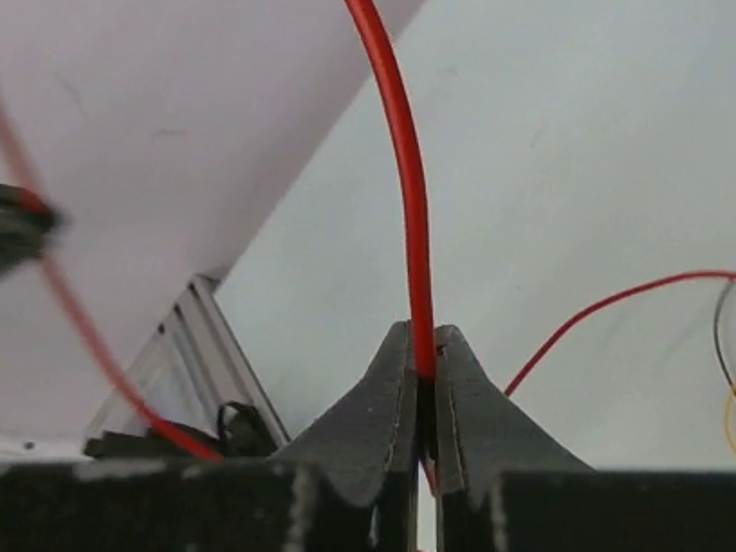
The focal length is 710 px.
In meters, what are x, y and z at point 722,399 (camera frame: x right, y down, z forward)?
(0.185, 0.065, 0.353)

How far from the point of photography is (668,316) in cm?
39.1

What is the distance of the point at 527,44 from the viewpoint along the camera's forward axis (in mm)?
561

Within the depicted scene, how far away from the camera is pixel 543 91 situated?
52.8cm

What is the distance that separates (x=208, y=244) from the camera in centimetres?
78.0

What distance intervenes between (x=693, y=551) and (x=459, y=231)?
1.677 feet

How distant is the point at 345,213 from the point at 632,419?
340 millimetres

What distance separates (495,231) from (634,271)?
0.391 feet

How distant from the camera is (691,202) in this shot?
1.334ft

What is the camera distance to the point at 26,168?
2.166 feet

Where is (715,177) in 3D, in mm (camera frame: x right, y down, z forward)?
(207, -59, 402)

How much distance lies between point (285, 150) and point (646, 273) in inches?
17.78

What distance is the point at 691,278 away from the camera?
39.0 cm

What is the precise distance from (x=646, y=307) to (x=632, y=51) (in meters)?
0.196

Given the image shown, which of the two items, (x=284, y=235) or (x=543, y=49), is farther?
(x=284, y=235)

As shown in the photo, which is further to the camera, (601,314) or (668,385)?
(601,314)

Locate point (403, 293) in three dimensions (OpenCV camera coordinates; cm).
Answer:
(2.8, 1.3, 55.5)

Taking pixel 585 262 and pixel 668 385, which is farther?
pixel 585 262

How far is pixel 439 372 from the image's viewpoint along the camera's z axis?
11.1cm

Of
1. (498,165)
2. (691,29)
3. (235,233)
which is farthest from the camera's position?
(235,233)

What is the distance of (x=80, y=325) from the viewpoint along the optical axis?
764 millimetres

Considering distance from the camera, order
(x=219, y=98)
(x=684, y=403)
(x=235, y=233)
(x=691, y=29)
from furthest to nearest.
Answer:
(x=235, y=233), (x=219, y=98), (x=691, y=29), (x=684, y=403)

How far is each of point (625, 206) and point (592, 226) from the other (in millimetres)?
25
